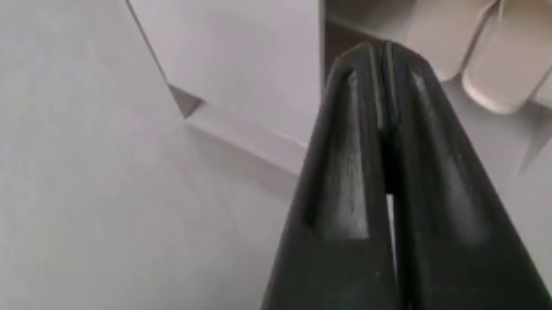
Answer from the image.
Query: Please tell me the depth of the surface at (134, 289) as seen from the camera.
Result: 40.9 inches
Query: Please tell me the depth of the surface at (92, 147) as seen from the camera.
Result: 44.6 inches
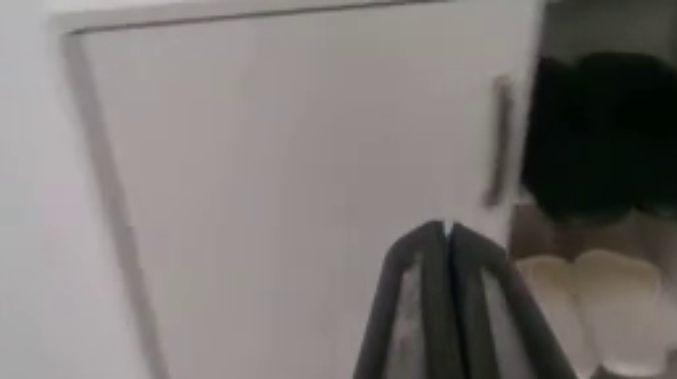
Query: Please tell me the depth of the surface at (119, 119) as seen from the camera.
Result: 20.9 inches
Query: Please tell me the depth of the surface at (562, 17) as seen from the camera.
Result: 36.0 inches
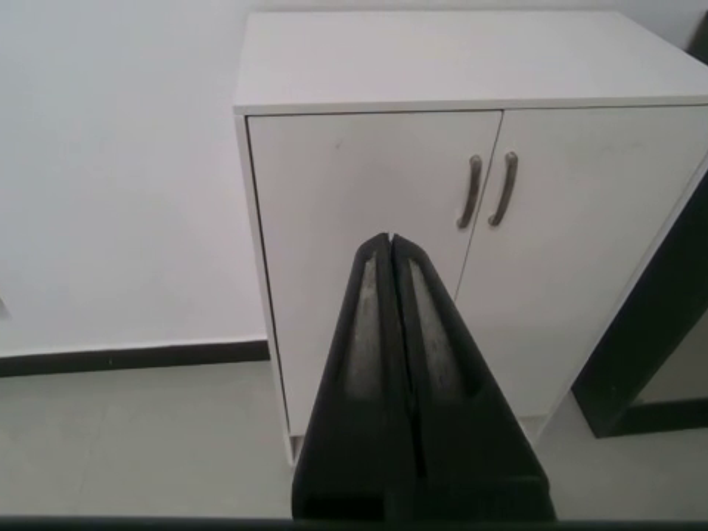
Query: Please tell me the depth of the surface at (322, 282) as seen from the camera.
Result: 26.6 inches
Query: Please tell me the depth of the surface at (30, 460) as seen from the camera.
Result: 43.5 inches
